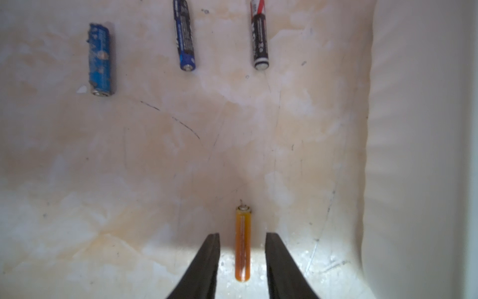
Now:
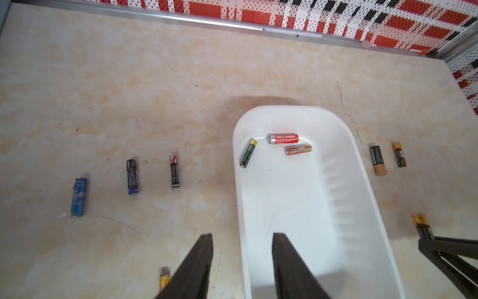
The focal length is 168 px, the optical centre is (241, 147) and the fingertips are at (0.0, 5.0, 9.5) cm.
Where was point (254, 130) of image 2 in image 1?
out of view
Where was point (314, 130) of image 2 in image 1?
out of view
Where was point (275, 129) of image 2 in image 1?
out of view
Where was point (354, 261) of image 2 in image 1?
out of view
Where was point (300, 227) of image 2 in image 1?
out of view
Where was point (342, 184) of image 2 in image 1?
out of view
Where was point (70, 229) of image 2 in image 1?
[95, 114]
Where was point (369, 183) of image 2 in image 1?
out of view
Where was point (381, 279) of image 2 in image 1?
out of view
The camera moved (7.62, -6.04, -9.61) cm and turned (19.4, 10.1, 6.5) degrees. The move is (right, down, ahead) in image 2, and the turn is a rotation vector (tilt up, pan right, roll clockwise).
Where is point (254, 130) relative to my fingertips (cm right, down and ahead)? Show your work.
Match in image 1: out of view, so can't triangulate
Estimated depth ≈ 25.8 cm
Right of the camera = (x − centre x) × depth ÷ focal length = (254 − 241) × 25.8 ÷ 168 = 2.0 cm
Down from the camera = (y − centre y) × depth ÷ focal length = (130 − 147) × 25.8 ÷ 168 = -2.6 cm
Offset = (right, down, depth) − fingertips = (2.0, -2.6, 25.8) − (0.0, 5.0, 9.5) = (2.0, -7.6, 16.3) cm
Would the fingertips close on that exact spot? no
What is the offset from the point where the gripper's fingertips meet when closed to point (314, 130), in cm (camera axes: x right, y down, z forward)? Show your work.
Match in image 1: out of view, so can't triangulate
Estimated depth ≈ 26.2 cm
Right of the camera ≈ 11.4 cm
Down from the camera ≈ -2.4 cm
Offset = (right, down, depth) − fingertips = (11.4, -2.4, 26.2) − (0.0, 5.0, 9.5) = (11.4, -7.4, 16.7) cm
Would the fingertips close on that exact spot? no
